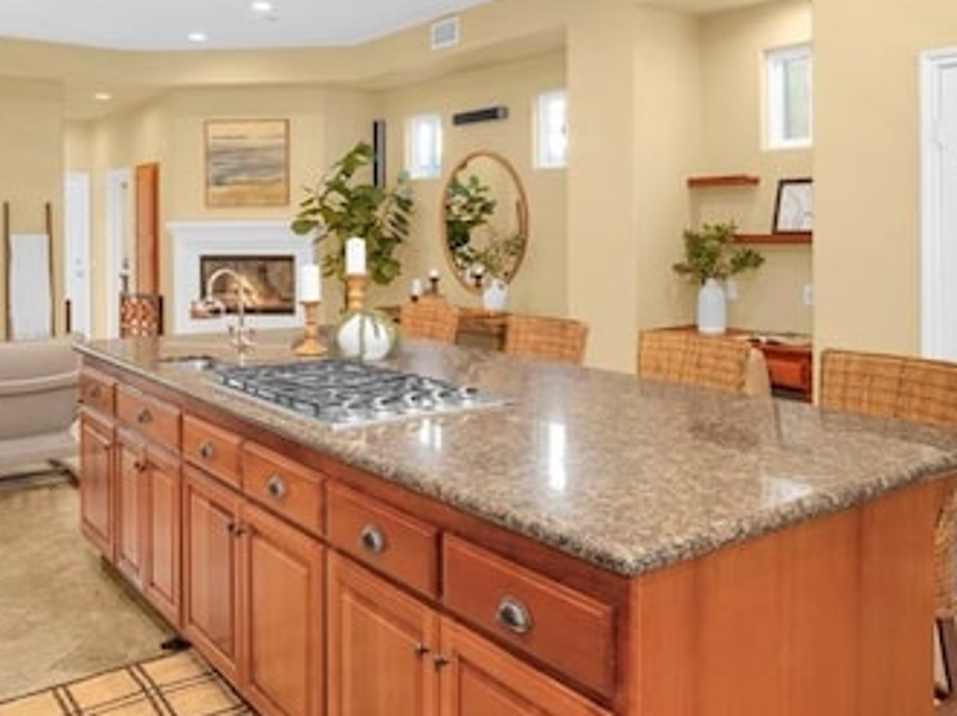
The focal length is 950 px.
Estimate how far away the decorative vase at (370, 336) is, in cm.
340.8
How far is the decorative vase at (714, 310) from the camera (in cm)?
566.0
